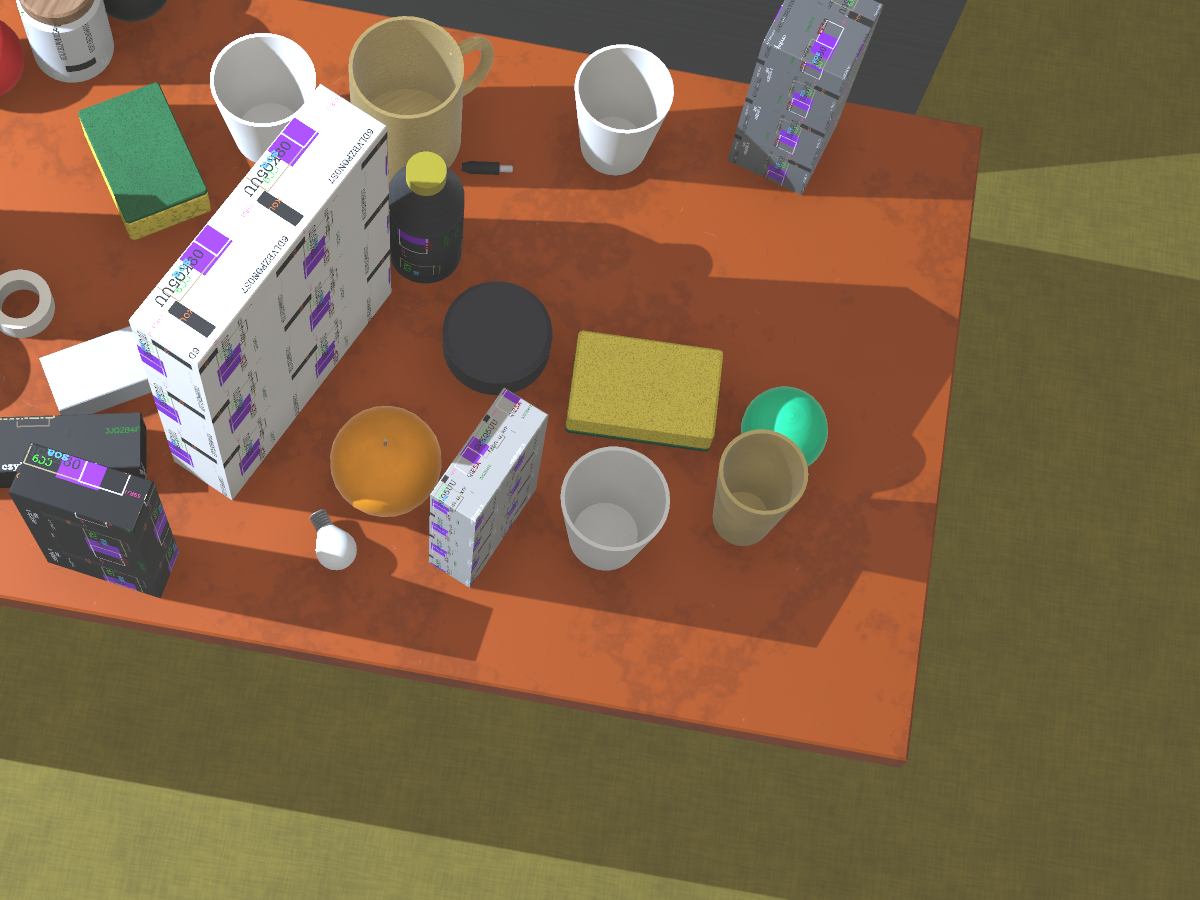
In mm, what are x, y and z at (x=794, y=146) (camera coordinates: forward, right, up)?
(1732, 153, 239)

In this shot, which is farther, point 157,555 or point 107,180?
point 107,180

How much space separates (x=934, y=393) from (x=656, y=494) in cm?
26.7

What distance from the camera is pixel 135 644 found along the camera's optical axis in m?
2.252

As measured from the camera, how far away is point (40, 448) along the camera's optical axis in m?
1.498

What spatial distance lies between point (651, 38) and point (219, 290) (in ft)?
3.157

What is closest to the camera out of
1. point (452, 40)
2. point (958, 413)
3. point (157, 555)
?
point (157, 555)

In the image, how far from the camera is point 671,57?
2309 millimetres

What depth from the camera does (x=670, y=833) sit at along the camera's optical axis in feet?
7.325

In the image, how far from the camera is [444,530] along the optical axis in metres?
1.570

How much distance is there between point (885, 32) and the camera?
2.194 meters

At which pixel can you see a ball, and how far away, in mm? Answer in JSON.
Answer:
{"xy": [789, 419], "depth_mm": 1662}

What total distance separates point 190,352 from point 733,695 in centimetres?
50.5

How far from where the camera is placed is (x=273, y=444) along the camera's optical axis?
5.539 ft

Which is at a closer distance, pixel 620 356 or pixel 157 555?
pixel 157 555

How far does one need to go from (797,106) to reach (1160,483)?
90.7 cm

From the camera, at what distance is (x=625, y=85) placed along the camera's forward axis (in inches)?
69.41

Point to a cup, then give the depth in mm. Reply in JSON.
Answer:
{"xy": [613, 506], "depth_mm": 1694}

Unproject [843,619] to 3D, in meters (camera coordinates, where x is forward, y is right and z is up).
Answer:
(1.684, 0.186, -0.130)
